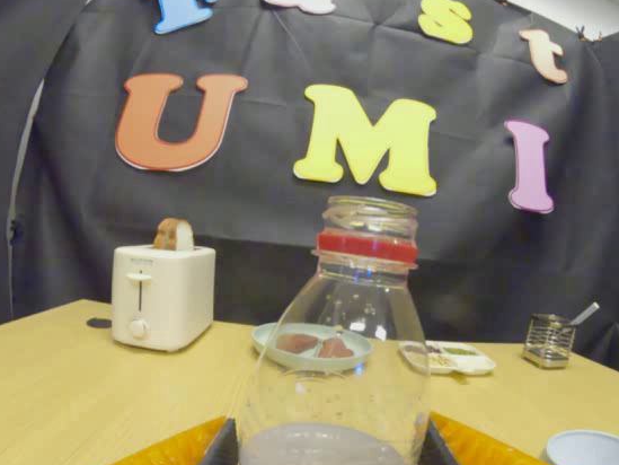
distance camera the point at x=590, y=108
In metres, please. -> Around 0.921 meters.
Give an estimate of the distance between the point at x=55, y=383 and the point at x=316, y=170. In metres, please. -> Around 0.672 meters.
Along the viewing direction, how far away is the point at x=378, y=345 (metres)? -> Around 0.097 meters.
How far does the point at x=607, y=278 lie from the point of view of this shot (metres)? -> Around 0.874 meters.
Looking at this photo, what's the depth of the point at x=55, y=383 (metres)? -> Around 0.300 meters.
